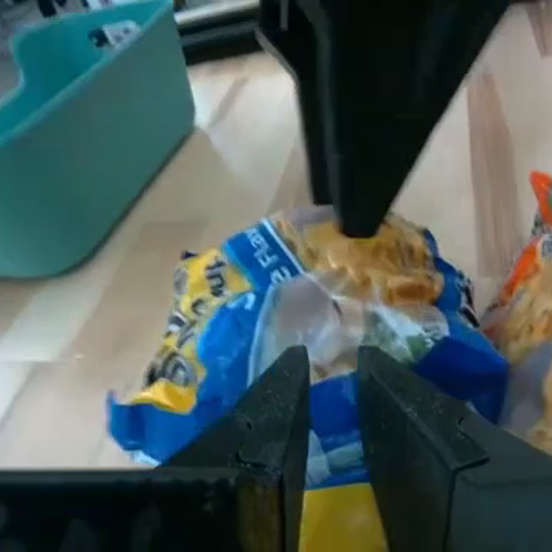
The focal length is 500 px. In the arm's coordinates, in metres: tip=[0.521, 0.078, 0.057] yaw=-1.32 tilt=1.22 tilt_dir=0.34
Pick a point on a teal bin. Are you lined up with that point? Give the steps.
Teal bin: pixel (13, 200)
Spot straight below the gripper: (337, 377)
Gap right in the picture ~ -0.140 m
Gap up in the picture ~ 0.124 m
Picture right, in the arm's axes = (cos(yaw), sin(yaw)) = (cos(-1.32), sin(-1.32)) = (0.248, -0.969)
Picture up, in the arm's axes = (-sin(yaw), cos(yaw)) = (0.969, 0.248)
Move = gap right * picture right + gap up * picture up = -0.140 * (0.248, -0.969) + 0.124 * (0.969, 0.248) = (0.085, 0.166) m
New position = tip + move = (0.521, 0.078) + (0.085, 0.166) = (0.606, 0.244) m
Distance to move = sqrt(0.085**2 + 0.166**2) = 0.186 m
Lined up (within 0.02 m)? 0.186 >= 0.02, so no
